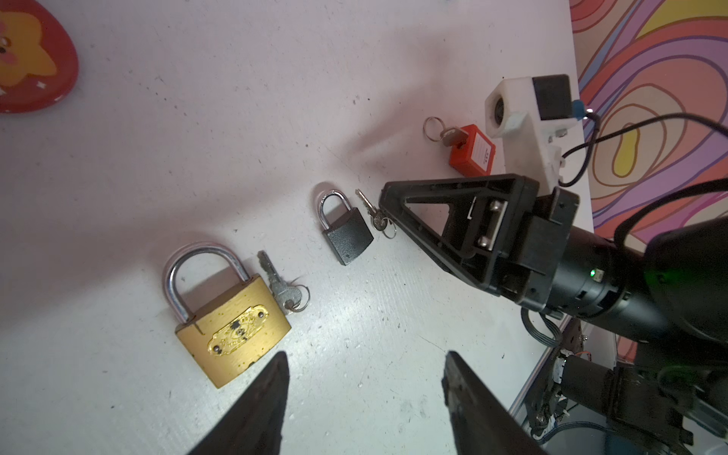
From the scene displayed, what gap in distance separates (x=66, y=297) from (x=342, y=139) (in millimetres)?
171

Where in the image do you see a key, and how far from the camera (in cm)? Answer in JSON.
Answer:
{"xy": [278, 285], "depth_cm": 16.8}

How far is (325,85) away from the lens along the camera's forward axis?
18.6 cm

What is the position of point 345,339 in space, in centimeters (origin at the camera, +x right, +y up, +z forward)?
(-1.6, -8.5, 20.2)

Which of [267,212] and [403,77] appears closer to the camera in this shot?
[267,212]

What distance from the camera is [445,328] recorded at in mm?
269

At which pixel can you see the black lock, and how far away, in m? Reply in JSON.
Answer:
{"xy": [349, 236], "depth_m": 0.187}

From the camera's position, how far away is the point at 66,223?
0.384 ft

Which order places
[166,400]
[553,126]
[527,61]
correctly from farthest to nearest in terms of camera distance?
[527,61]
[553,126]
[166,400]

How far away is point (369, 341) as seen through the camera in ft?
0.70

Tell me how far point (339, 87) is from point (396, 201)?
0.10 m

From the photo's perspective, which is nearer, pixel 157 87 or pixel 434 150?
pixel 157 87

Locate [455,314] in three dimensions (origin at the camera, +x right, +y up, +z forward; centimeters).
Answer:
(9.8, -9.3, 27.8)

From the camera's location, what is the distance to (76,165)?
11.8cm

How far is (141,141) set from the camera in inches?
5.14

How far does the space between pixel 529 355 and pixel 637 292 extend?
275mm

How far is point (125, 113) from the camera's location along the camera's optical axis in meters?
0.13

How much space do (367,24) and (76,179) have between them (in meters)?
0.21

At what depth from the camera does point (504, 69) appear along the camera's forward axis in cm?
32.0
